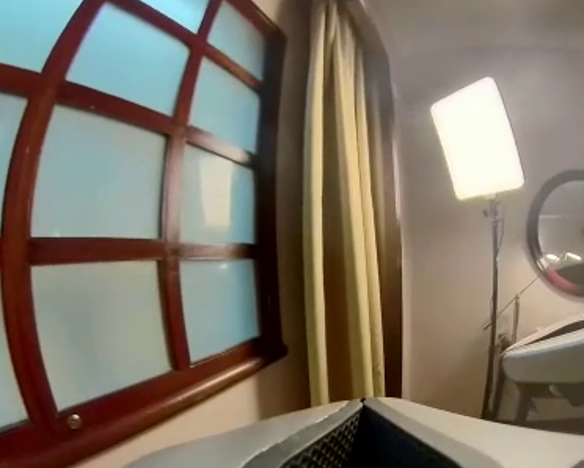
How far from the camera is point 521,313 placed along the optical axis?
907 mm

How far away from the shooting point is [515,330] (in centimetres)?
90.8

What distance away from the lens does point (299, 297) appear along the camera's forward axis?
2.491 feet

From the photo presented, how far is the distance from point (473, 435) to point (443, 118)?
1.049 m

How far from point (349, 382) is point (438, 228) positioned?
1.097 metres

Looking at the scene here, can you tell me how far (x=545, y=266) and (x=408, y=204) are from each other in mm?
956

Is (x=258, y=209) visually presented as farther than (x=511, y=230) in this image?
No

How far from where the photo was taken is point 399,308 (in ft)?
2.848

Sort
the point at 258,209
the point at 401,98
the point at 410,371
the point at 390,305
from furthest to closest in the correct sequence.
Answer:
1. the point at 401,98
2. the point at 410,371
3. the point at 390,305
4. the point at 258,209

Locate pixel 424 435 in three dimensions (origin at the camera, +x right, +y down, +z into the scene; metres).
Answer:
(0.039, 0.065, 0.050)

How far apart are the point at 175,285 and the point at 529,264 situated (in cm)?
166.1

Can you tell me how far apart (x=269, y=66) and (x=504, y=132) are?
811 mm

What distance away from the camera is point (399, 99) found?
1.535m

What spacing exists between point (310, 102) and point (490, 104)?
23.19 inches

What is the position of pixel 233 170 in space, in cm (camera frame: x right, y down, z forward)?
(-15.5, -16.5, 64.1)

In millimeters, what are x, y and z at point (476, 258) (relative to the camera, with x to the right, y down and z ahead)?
(1070, 109, 1114)

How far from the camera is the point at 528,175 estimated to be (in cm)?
99.8

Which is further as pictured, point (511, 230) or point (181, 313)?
point (511, 230)

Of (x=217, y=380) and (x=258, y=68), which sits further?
(x=258, y=68)

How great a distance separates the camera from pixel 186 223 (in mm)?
516

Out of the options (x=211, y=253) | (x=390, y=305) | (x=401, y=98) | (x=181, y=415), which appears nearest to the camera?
(x=181, y=415)

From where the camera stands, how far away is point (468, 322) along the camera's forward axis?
3.542 feet

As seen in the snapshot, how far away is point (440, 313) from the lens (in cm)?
118.3
